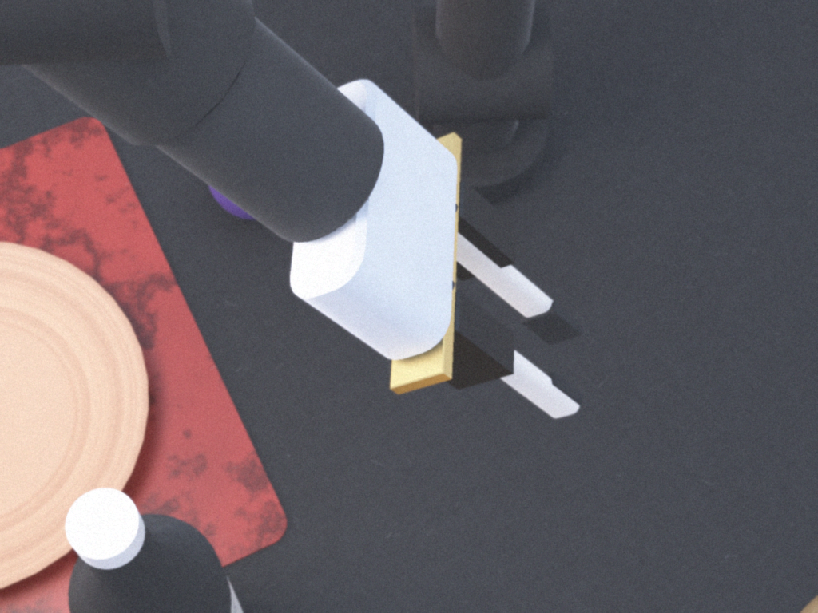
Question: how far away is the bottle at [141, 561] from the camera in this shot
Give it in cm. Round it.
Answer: ~62 centimeters.

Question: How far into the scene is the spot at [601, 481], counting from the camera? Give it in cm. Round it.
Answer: ~92 centimeters.

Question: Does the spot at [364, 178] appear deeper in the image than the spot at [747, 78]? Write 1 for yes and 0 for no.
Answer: 0

